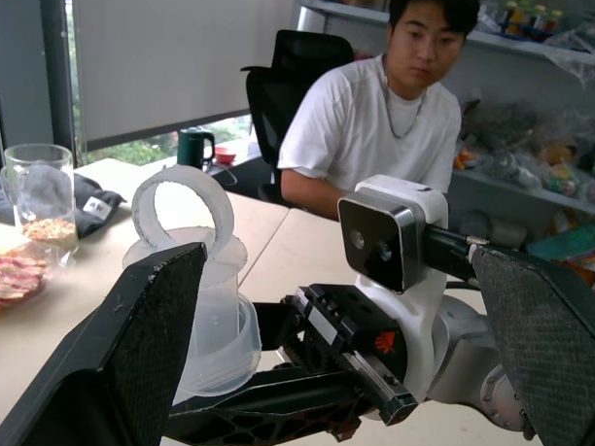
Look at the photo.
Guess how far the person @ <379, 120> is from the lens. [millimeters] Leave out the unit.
926

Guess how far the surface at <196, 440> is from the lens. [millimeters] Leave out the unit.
111

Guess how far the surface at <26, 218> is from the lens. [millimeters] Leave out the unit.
415

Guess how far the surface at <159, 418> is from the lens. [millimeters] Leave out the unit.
72

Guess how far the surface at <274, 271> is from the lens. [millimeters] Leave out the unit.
519

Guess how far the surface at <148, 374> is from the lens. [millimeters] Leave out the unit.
68

